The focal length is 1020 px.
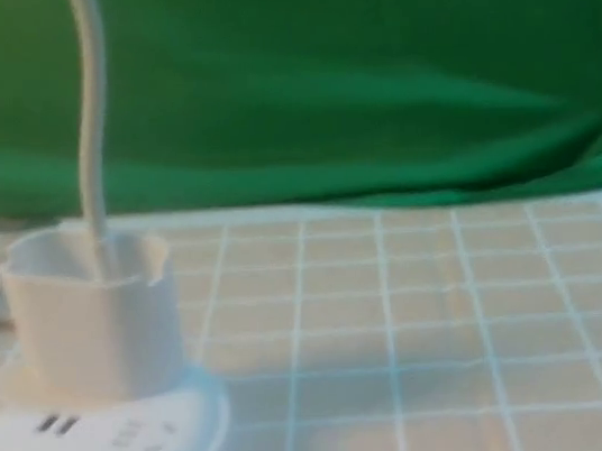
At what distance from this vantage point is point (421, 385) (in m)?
0.465

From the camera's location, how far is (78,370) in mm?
421

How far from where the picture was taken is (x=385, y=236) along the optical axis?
609 mm

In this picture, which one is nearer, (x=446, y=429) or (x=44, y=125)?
(x=446, y=429)

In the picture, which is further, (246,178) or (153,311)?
(246,178)

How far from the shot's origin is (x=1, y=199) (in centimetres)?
67.1

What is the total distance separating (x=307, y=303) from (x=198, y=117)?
6.63 inches

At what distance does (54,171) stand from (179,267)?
0.134 meters

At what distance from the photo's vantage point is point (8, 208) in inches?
26.47

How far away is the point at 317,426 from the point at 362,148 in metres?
0.258

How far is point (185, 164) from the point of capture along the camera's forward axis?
26.17 inches

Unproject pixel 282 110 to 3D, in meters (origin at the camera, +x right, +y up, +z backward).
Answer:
(-0.012, 0.073, -0.648)

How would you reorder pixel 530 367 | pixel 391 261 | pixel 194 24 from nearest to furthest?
pixel 530 367
pixel 391 261
pixel 194 24

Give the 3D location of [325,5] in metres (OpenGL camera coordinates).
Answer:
(0.015, 0.135, -0.625)

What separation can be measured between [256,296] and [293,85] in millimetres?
157

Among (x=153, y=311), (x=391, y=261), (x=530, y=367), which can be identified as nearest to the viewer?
(x=153, y=311)

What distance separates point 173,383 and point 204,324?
10.6cm

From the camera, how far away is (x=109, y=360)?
0.413 m

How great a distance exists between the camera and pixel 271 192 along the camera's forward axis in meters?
0.661

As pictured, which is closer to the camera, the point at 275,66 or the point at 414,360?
the point at 414,360

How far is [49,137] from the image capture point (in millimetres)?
671

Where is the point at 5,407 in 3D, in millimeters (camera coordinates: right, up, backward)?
(-119, -74, -423)

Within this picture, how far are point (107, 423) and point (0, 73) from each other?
1.051ft
